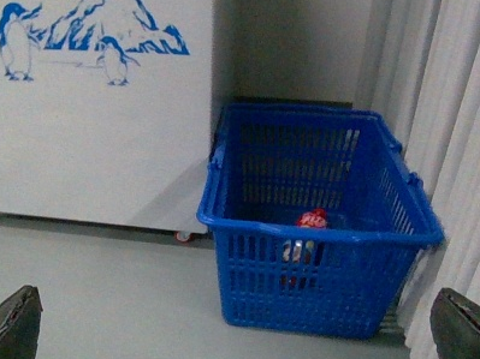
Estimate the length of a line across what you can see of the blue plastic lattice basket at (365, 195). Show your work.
Real span ≈ 33.8 cm
Edges: (199, 207), (442, 233)
Span in pixels = sqrt((442 - 199)^2 + (233 - 207)^2) = 244 px
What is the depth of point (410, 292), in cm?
77.1
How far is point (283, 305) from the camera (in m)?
0.791
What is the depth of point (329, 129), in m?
1.010
